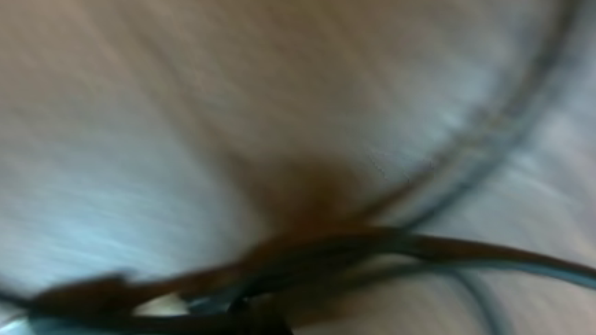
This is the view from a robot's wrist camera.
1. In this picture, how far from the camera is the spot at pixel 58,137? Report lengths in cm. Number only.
9.1
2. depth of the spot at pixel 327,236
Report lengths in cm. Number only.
9.6
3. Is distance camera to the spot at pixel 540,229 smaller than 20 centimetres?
Yes.
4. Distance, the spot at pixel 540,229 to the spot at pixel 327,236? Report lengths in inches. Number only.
1.7
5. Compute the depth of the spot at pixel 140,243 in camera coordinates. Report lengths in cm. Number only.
9.7
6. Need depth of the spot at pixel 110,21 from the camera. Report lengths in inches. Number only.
3.3
